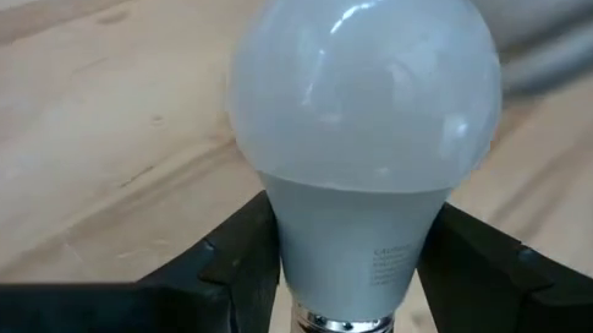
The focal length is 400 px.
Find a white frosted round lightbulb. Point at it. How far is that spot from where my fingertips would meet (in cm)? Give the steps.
Where the fingertips would meet: at (334, 208), depth ≈ 11.0 cm
White frosted round lightbulb: at (362, 148), depth ≈ 7.0 cm
Forward = object depth - fingertip depth = 7.0 - 11.0 = -4.0 cm
Right of the fingertips ≈ 0.1 cm
Down from the fingertips ≈ -1.7 cm
Distance = sqrt(forward^2 + right^2 + down^2) = sqrt((-4.0)^2 + 0.1^2 + (-1.7)^2) = 4.3 cm
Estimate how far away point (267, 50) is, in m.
0.07
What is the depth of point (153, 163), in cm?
21.3
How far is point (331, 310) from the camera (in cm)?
8.8
